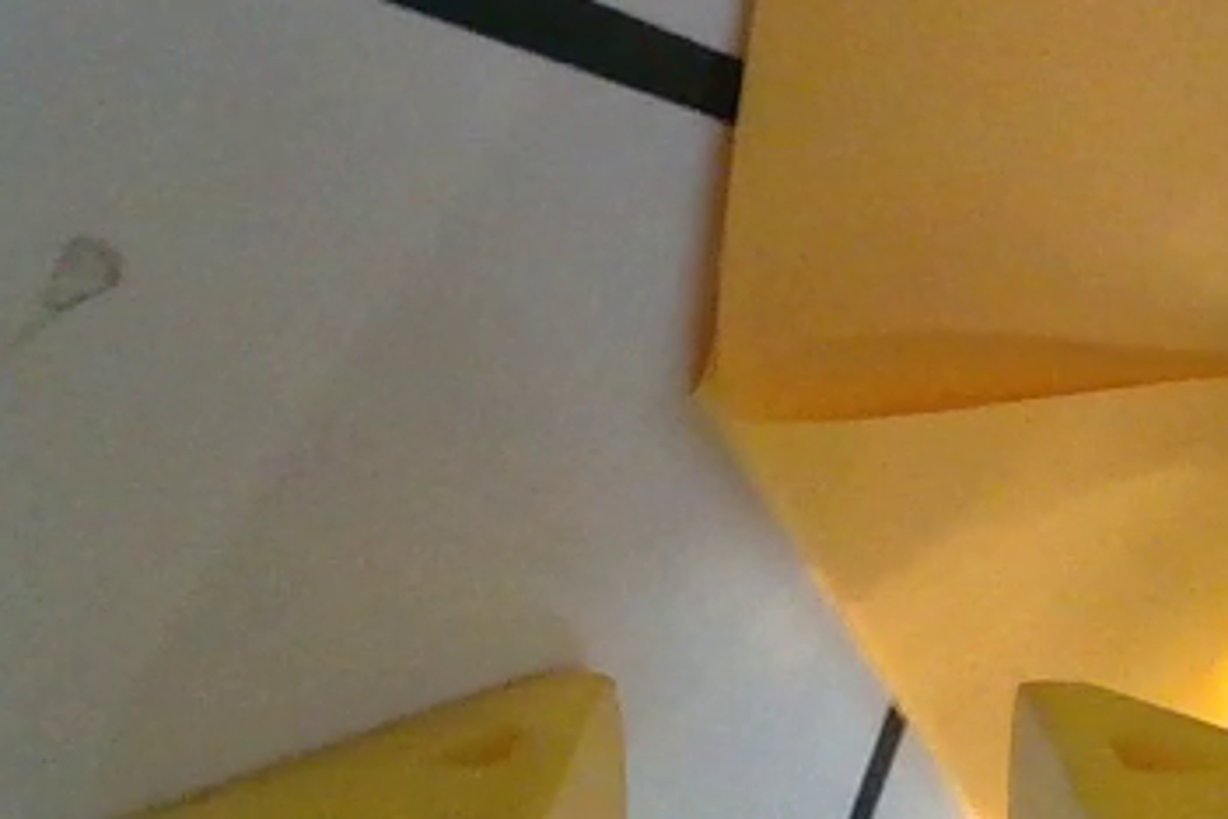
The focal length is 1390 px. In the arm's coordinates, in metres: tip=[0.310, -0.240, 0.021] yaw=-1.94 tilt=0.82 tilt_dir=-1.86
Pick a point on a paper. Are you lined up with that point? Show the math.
Paper: pixel (1149, 26)
Where the gripper would land if lowered vertically: (699, 666)
Gap right in the picture ≈ 0.050 m
Gap up in the picture ≈ 0.039 m
Picture right, in the arm's axes = (cos(yaw), sin(yaw)) = (cos(-1.94), sin(-1.94)) = (-0.361, -0.933)
Picture up, in the arm's axes = (-sin(yaw), cos(yaw)) = (0.933, -0.361)
Move = gap right × picture right + gap up × picture up = 0.050 × (-0.361, -0.933) + 0.039 × (0.933, -0.361) = (0.018, -0.061) m
Goal = tip + move = (0.310, -0.240) + (0.018, -0.061) = (0.328, -0.301) m
Distance to move = √(0.018² + (-0.061)²) = 0.064 m
Lined up (within 0.02 m)? 0.064 ≥ 0.02, so no
